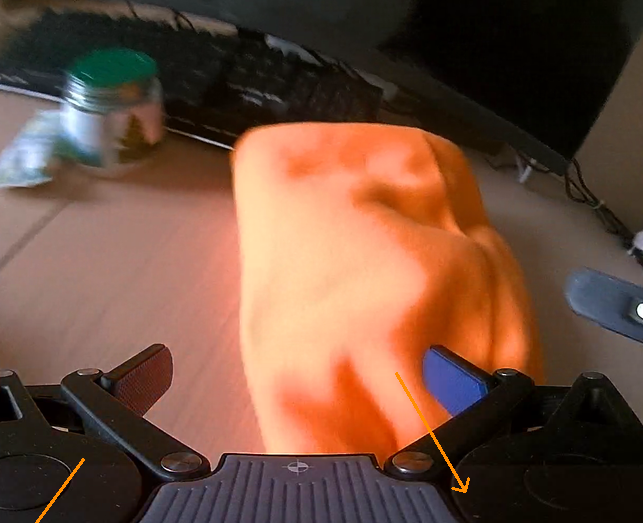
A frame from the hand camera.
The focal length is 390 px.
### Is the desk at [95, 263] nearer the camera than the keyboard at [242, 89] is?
yes

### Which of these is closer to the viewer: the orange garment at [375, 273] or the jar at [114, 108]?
the orange garment

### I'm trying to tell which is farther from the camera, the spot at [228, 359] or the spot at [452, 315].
the spot at [228, 359]

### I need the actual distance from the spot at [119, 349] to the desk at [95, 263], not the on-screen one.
2.5 inches

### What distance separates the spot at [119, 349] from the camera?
7.8 inches

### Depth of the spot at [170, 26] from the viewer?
13.8 inches

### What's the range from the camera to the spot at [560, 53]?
10.7 inches

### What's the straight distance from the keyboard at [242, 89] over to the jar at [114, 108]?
5.3 inches

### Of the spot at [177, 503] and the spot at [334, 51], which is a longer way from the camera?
the spot at [334, 51]

